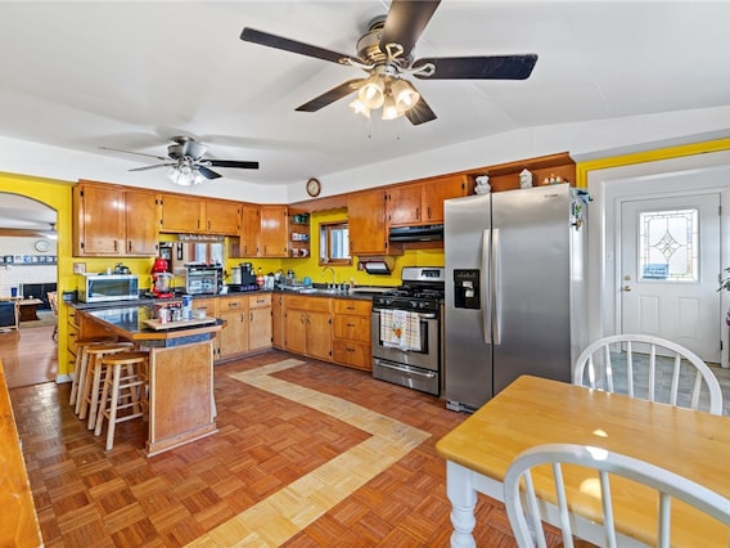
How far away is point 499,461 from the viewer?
1011 millimetres

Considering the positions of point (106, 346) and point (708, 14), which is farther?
point (106, 346)

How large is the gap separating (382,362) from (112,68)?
131 inches

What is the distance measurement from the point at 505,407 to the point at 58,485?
255cm

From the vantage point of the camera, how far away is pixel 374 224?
440cm

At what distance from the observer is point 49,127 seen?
302 centimetres

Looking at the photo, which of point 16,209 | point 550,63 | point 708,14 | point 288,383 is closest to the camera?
point 708,14

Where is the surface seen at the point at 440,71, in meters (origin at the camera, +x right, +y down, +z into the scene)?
(0.35, -0.96, 1.71)

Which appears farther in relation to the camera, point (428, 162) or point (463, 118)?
point (428, 162)

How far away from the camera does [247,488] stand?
2.09 meters

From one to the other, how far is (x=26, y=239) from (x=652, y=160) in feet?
45.2

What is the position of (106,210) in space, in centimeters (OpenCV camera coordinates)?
(-295, -72, 394)

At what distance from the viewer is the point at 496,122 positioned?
10.2ft

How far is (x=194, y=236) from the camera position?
485cm

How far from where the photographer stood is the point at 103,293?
3.86 metres

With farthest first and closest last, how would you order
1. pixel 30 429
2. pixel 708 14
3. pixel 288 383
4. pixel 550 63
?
pixel 288 383 > pixel 30 429 > pixel 550 63 > pixel 708 14

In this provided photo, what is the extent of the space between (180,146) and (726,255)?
618 centimetres

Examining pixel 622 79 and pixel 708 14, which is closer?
pixel 708 14

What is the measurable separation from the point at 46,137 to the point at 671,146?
535 cm

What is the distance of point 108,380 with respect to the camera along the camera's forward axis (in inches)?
102

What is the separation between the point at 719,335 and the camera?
448 cm

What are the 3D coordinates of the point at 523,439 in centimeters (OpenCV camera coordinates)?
(49, 51, 114)

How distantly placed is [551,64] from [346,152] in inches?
87.1
